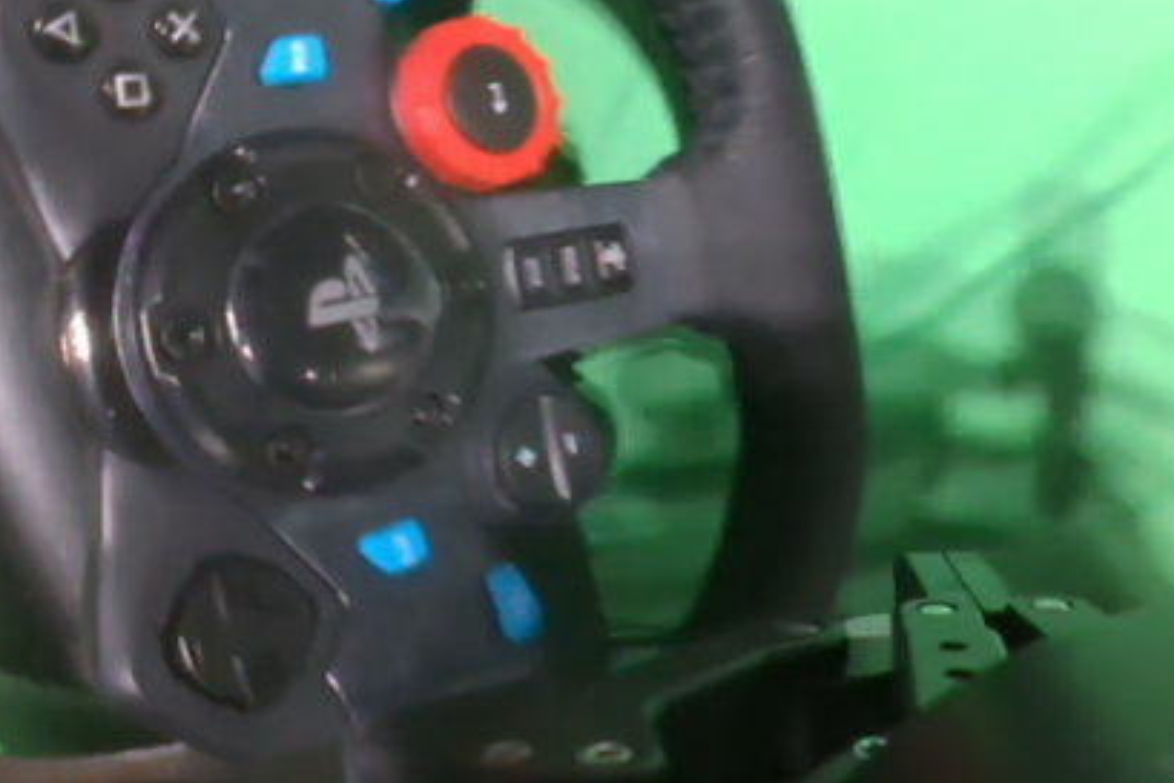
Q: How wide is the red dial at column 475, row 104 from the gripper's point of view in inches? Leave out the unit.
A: 1.3
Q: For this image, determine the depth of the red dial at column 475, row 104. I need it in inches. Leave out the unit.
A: 10.3
